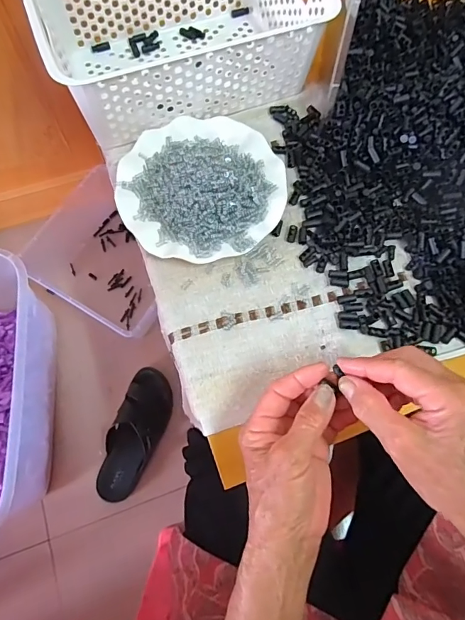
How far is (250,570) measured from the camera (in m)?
0.312

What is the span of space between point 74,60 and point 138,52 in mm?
85

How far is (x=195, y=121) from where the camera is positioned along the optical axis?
1.564 feet

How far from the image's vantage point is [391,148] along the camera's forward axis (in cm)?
45.7

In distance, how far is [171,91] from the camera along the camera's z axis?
42.6cm

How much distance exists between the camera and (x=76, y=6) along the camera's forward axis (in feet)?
1.566

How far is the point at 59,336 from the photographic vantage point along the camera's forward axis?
897 mm

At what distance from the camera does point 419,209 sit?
455mm

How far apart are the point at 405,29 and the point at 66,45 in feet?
1.389

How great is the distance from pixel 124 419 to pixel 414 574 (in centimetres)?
55.0

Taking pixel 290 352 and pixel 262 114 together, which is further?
pixel 262 114

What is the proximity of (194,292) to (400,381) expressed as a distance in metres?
0.215

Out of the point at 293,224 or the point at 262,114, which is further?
the point at 262,114

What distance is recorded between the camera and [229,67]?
1.407 feet

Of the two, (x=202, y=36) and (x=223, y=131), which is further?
(x=202, y=36)

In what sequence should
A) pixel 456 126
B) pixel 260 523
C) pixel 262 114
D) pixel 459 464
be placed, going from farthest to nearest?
pixel 262 114
pixel 456 126
pixel 260 523
pixel 459 464

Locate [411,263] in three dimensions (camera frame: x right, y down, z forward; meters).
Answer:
(0.192, -0.051, 0.447)

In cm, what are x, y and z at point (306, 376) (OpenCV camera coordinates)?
(5.9, 5.3, 33.9)

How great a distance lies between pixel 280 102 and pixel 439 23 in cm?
21.2

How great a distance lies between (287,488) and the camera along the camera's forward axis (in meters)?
0.303

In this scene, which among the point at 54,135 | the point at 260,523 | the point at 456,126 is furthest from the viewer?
the point at 54,135

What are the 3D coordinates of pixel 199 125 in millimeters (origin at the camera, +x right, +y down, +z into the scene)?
(-39, -219, 475)

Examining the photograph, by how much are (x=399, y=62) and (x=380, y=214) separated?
185mm
